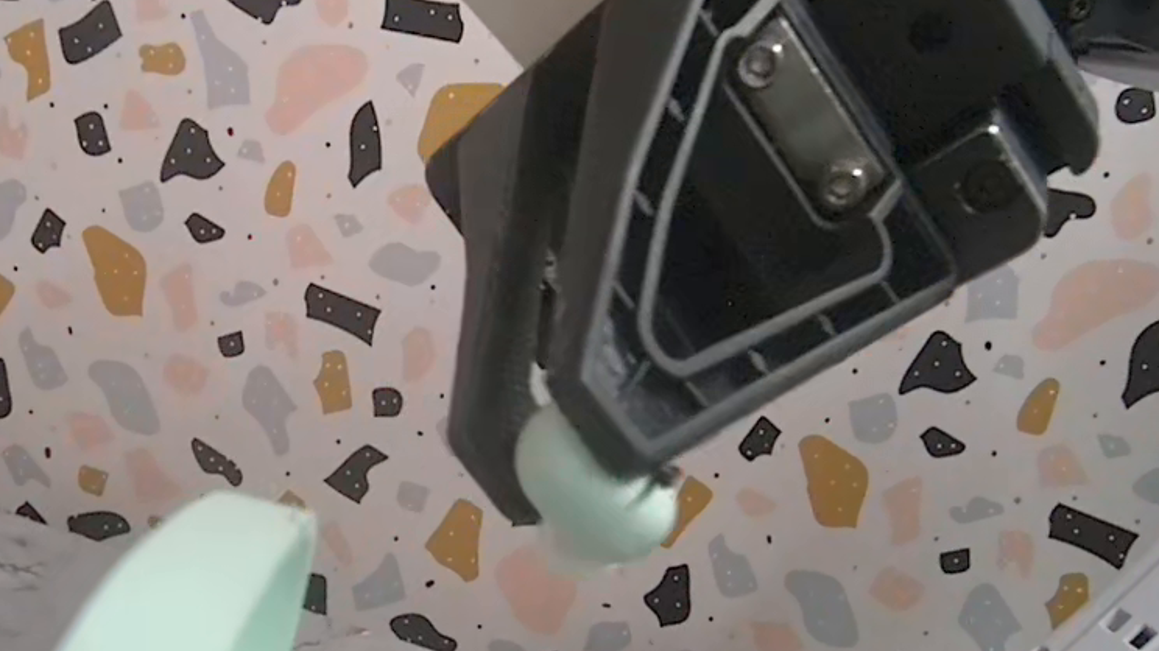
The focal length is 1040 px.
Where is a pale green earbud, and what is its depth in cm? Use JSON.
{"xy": [602, 508], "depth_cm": 12.6}
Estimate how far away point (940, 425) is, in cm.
68.1
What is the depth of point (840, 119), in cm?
15.8
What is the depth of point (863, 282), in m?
0.153
